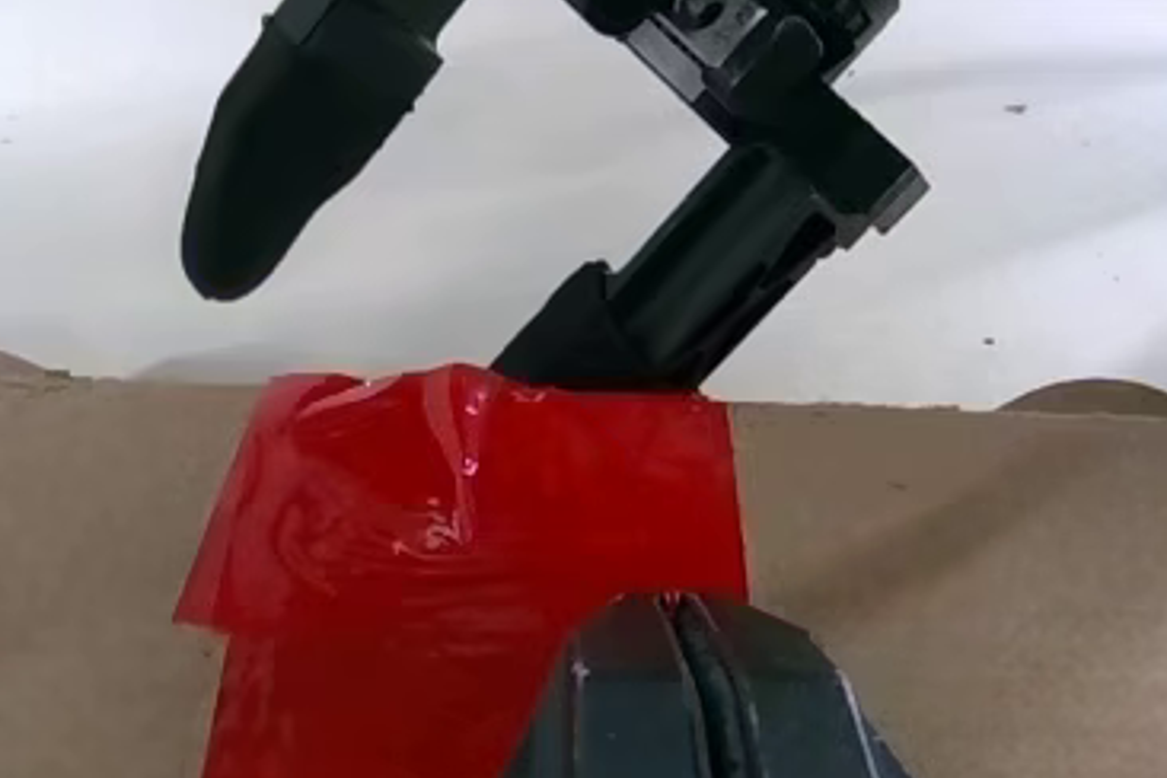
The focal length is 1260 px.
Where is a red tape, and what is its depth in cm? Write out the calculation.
Position in the image: (412, 530)
Endpoints: (176, 611), (744, 561)
Size in pixels = sqrt((744 - 176)**2 + (611 - 561)**2) = 570 px
Real size ~ 5.2 cm
Distance = focal length * real size / size in pixels = 1260 * 5.2 / 570 = 11.5 cm
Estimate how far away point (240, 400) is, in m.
0.130
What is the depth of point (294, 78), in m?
0.171
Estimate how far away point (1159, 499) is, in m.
0.123
